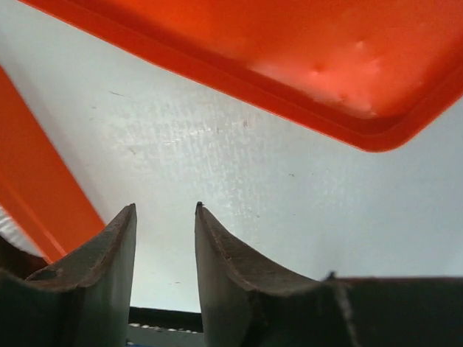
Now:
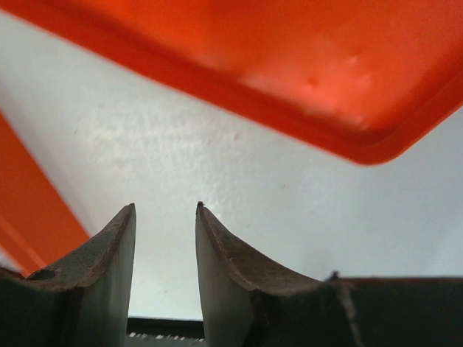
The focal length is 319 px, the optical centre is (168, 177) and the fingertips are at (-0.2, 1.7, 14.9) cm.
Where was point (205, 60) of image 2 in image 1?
[211, 46]
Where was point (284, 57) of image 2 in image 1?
[290, 43]
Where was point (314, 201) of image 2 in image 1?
[324, 190]
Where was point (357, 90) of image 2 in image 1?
[364, 76]
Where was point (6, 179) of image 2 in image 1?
[27, 164]
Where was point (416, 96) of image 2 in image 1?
[424, 81]
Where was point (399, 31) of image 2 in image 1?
[406, 14]
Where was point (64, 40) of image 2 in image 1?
[78, 29]
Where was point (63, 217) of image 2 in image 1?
[79, 203]
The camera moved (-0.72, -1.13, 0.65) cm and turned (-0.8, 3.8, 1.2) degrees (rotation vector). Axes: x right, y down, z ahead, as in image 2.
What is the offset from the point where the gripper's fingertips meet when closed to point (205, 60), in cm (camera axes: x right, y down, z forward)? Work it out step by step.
In image 1: (211, 46)
Lens distortion: small
Corrected for the turn = (211, 46) rotated by (0.8, -3.8, -1.2) degrees = (187, 41)
Disparity in y = 41 - 60 = -19 px
Pixels from centre = 41 - 177 = -136 px
Depth = (focal length × move down - pixels from centre × move ahead) / disparity = (319 × (-1.13) - (-136) × 0.65) / (-19) = (-360.47 - (-88.4)) / (-19) = -272.07 / (-19) = 14.3 cm
Right of the camera = (x - centre x) × depth / focal length = (205 - 168) × 14.3 / 319 = 1.7 cm
Down from the camera = (y - centre y) × depth / focal length = (60 - 177) × 14.3 / 319 = -5.2 cm
From the fingertips = (right, down, depth) - fingertips = (1.7, -5.2, 14.3) - (-0.2, 1.7, 14.9) = (1.9, -6.9, -0.6) cm
Between the fingers? no
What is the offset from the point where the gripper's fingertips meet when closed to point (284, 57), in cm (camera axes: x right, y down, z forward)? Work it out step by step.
In image 1: (290, 43)
Lens distortion: small
Corrected for the turn = (290, 43) rotated by (0.8, -3.8, -1.2) degrees = (264, 39)
Disparity in x = 264 - 284 = -20 px
Pixels from centre = 264 - 168 = 96 px
Depth = (focal length × move right - pixels from centre × move ahead) / disparity = (319 × (-0.72) - 96 × 0.65) / (-20) = (-229.68 - 62.4) / (-20) = -292.08 / (-20) = 14.6 cm
Right of the camera = (x - centre x) × depth / focal length = (284 - 168) × 14.6 / 319 = 5.3 cm
Down from the camera = (y - centre y) × depth / focal length = (57 - 177) × 14.6 / 319 = -5.5 cm
From the fingertips = (right, down, depth) - fingertips = (5.3, -5.5, 14.6) - (-0.2, 1.7, 14.9) = (5.5, -7.2, -0.3) cm
Between the fingers? no
